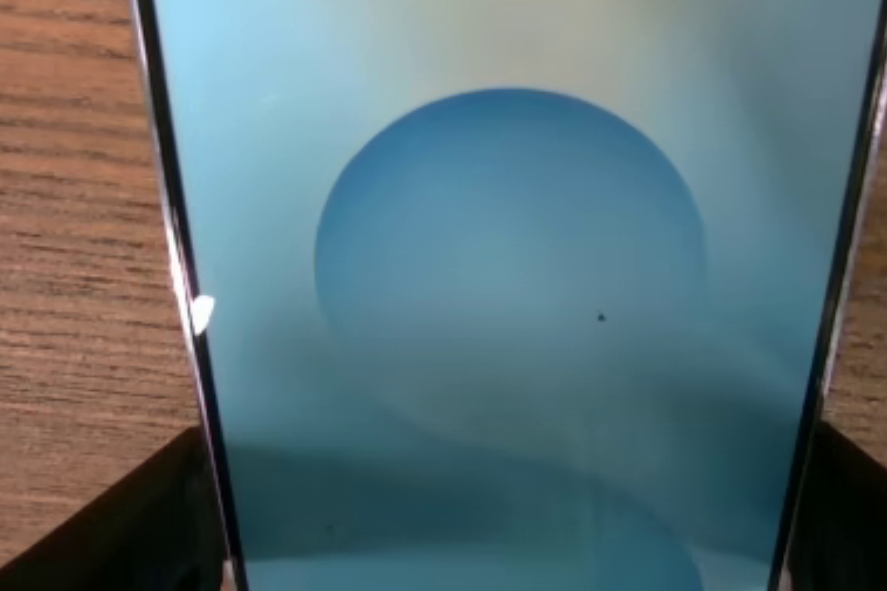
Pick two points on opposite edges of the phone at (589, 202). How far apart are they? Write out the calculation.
True size ≈ 6.9 cm
Opposite edges: (165, 198), (860, 206)
Apparent size = sqrt((860 - 165)^2 + (206 - 198)^2) = 695 px
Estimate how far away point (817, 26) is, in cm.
7.0
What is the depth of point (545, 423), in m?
0.083
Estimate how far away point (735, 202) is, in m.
0.076
